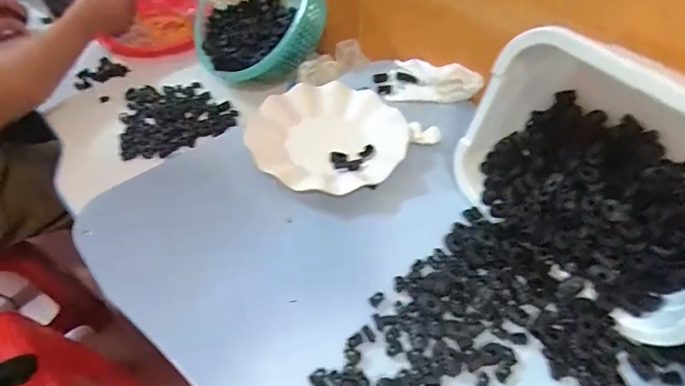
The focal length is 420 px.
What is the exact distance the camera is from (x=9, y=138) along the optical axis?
758 millimetres

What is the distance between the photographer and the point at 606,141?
0.42 metres

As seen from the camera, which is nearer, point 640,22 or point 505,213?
point 505,213

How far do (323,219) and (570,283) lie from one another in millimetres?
248

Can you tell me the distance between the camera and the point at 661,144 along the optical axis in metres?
0.39

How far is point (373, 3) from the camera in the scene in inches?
26.14

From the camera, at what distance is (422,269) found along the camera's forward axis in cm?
40.3

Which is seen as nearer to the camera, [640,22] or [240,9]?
[240,9]

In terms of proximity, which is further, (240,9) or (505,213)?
(240,9)

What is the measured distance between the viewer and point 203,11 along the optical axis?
0.83 m

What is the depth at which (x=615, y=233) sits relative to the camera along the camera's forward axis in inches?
15.62

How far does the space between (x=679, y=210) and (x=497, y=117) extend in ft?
0.61

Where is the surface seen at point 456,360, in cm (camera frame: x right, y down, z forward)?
(9.4, 13.9, 34.6)

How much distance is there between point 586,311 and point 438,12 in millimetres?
601

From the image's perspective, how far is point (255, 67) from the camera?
0.65 metres

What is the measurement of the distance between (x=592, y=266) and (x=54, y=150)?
0.83 meters

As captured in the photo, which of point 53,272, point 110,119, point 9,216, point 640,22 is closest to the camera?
point 110,119

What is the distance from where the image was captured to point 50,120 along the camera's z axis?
27.79 inches

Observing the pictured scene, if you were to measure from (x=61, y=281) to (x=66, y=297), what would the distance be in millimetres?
47

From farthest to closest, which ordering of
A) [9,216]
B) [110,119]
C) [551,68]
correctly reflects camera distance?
[9,216] → [110,119] → [551,68]

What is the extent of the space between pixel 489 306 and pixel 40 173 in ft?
2.67

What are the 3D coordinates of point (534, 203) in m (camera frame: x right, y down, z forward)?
(0.196, 0.011, 0.422)

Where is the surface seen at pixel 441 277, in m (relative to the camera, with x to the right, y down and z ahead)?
(0.095, 0.080, 0.396)
